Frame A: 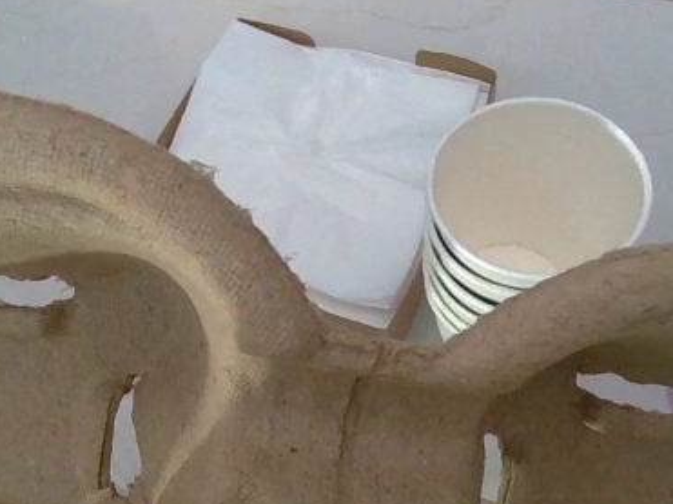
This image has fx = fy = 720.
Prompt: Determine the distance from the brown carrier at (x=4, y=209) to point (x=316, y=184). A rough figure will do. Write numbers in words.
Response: forty-two centimetres

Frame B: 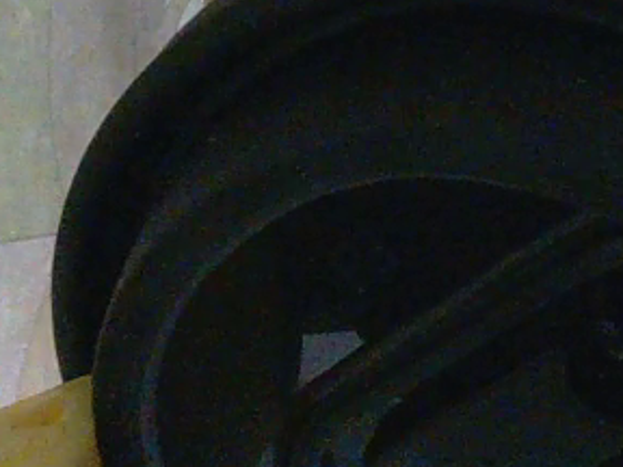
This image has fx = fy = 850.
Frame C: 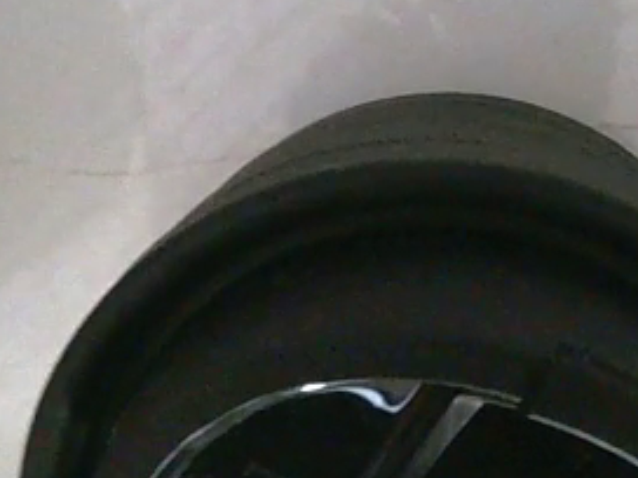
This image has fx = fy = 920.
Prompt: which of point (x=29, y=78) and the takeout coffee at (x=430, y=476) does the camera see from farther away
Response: point (x=29, y=78)

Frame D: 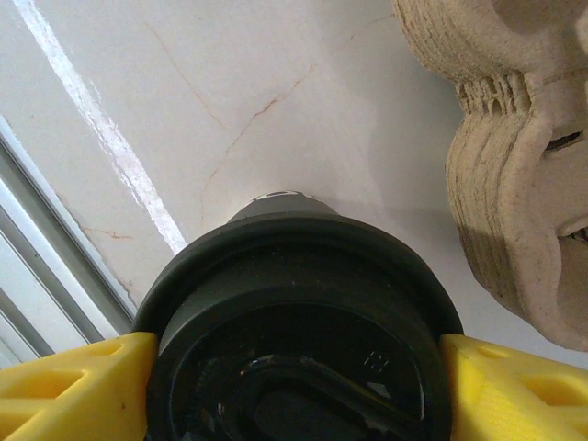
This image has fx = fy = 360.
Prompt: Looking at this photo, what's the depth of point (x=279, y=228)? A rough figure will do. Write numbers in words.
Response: eight centimetres

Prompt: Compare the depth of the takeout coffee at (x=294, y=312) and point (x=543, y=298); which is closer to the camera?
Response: the takeout coffee at (x=294, y=312)

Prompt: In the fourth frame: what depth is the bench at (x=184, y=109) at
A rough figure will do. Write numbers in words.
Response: eighteen centimetres

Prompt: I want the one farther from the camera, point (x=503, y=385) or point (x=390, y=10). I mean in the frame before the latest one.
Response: point (x=390, y=10)

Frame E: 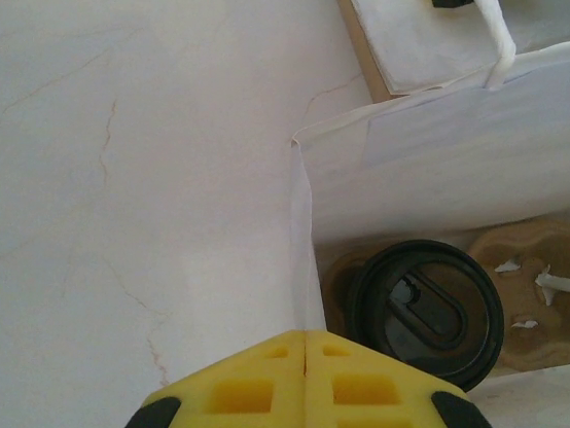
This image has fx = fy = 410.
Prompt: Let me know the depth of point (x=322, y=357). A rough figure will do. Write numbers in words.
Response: eight centimetres

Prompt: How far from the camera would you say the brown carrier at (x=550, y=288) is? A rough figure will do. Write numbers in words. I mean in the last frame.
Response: twenty-nine centimetres

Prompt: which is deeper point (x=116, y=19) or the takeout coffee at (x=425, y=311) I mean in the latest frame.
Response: point (x=116, y=19)

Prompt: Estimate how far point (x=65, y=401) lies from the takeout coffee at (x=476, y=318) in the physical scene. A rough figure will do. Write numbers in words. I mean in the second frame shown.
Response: four centimetres

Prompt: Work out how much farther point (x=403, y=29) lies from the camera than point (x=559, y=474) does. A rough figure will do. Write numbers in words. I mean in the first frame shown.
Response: fifty centimetres

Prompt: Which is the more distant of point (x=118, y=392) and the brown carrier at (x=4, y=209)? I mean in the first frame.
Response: point (x=118, y=392)

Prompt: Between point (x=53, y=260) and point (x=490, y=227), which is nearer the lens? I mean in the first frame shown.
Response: point (x=53, y=260)

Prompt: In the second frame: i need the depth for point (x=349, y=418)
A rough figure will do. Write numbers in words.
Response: eight centimetres

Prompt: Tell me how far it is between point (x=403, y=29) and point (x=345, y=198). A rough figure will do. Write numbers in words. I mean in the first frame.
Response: twenty centimetres

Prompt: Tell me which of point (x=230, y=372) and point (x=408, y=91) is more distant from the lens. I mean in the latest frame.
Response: point (x=408, y=91)

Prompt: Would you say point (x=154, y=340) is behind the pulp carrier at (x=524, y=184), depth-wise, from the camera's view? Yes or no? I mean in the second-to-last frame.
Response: no

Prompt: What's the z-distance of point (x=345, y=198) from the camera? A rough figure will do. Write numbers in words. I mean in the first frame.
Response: forty-eight centimetres

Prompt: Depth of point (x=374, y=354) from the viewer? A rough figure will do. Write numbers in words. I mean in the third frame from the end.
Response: eight centimetres

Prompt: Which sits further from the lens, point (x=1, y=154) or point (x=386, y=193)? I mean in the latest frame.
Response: point (x=1, y=154)

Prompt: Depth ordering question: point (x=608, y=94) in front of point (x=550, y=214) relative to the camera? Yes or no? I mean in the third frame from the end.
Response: no

